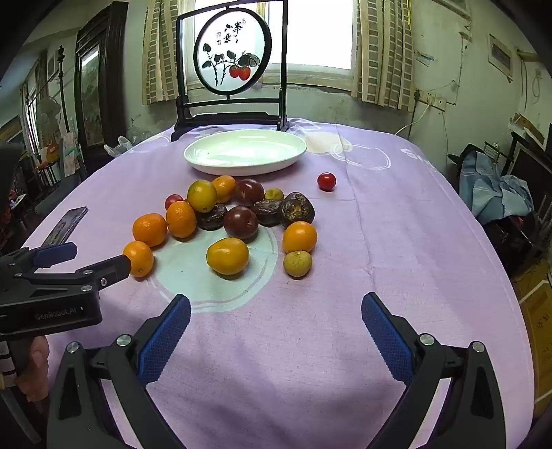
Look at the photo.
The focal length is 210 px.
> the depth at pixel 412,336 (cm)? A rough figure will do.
Its depth is about 7 cm.
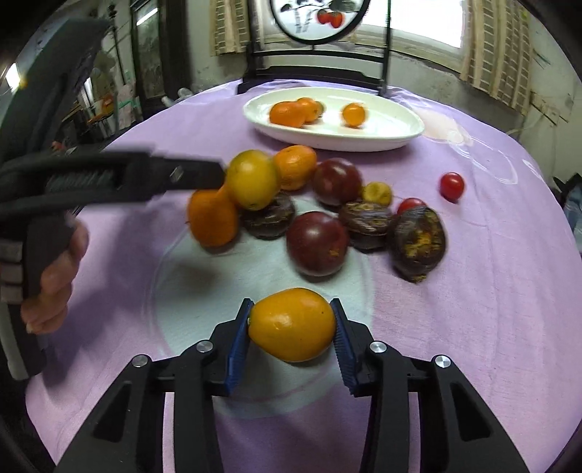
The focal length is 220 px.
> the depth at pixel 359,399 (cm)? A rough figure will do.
Its depth is about 9 cm.
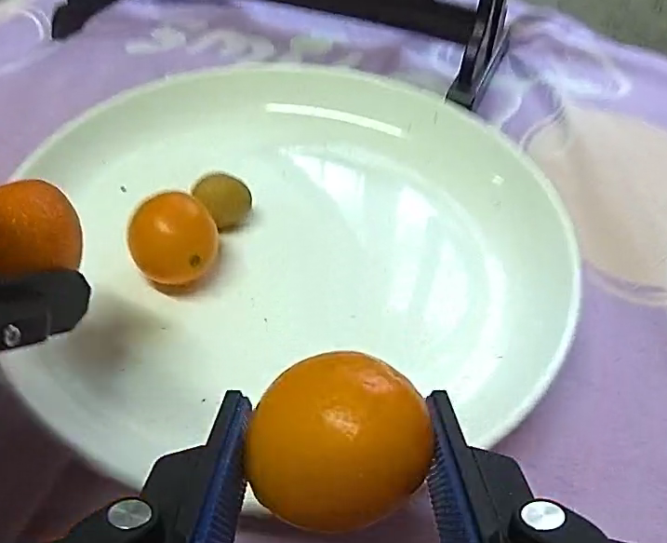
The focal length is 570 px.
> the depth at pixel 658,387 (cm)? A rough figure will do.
Its depth is about 22 cm.
